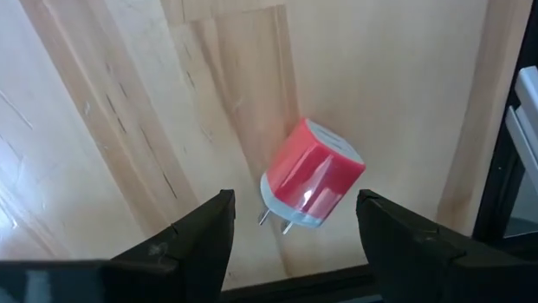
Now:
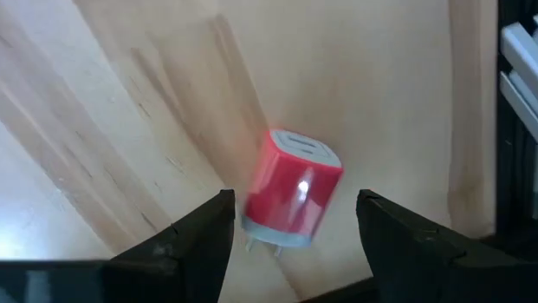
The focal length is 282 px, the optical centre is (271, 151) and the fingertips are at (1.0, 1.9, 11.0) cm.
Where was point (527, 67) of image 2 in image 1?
[534, 107]
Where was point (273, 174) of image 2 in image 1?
[304, 159]
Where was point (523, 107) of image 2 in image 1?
[522, 140]
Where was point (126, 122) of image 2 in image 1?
[170, 86]
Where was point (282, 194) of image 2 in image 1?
[309, 177]
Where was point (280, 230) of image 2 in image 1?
[296, 209]
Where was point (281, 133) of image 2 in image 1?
[312, 123]
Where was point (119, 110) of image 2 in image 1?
[166, 74]
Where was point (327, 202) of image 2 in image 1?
[345, 192]
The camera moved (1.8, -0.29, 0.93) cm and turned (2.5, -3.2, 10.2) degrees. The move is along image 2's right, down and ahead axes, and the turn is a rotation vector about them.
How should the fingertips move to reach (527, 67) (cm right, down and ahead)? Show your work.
Match in image 1: (534, 107)
Lens distortion: small
With the camera's turn undone = (534, 107) rotated by (-2.5, 3.2, -10.2) degrees = (551, 68)
Shift in x = 551 - 527 = 24 px
Pixels from centre = 551 - 271 = 280 px
Depth = (focal length · move right - pixels from centre · move ahead) / shift = (282 · 1.8 - 280 · 0.93) / 24 = (507.6 - 260.4) / 24 = 247.2 / 24 = 10.3 cm
Right of the camera ≈ 9.5 cm
Down from the camera ≈ -3.1 cm
Offset = (right, down, depth) - fingertips = (9.5, -3.1, 10.3) - (1.0, 1.9, 11.0) = (8.5, -5.0, -0.7) cm
Between the fingers? no
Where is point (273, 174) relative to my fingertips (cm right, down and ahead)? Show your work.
Match in image 1: (304, 159)
Lens distortion: small
With the camera's turn undone = (304, 159) rotated by (-2.5, 3.2, -10.2) degrees = (322, 164)
Shift in x = 322 - 273 = 49 px
Pixels from centre = 322 - 271 = 51 px
Depth = (focal length · move right - pixels from centre · move ahead) / shift = (282 · 1.8 - 51 · 0.93) / 49 = (507.6 - 47.43) / 49 = 460.17 / 49 = 9.4 cm
Right of the camera = (x - centre x) · depth / focal length = (273 - 271) · 9.4 / 282 = 0.1 cm
Down from the camera = (y - centre y) · depth / focal length = (174 - 151) · 9.4 / 282 = 0.8 cm
Offset = (right, down, depth) - fingertips = (0.1, 0.8, 9.4) - (1.0, 1.9, 11.0) = (-0.9, -1.1, -1.6) cm
Between the fingers? maybe
